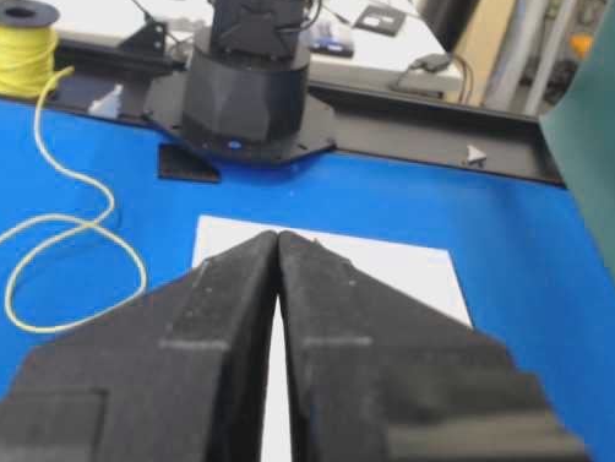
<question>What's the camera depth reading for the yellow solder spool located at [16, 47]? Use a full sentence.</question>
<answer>The range from the camera to the yellow solder spool located at [16, 47] is 766 mm.</answer>
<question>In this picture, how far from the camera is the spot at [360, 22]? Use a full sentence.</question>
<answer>The estimated depth of the spot at [360, 22] from the camera is 1232 mm.</answer>
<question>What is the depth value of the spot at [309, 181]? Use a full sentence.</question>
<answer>Measured from the camera, the spot at [309, 181] is 749 mm away.</answer>
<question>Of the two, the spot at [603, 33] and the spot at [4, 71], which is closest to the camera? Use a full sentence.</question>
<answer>In the depth comparison of the spot at [603, 33] and the spot at [4, 71], the closer one is the spot at [603, 33].</answer>
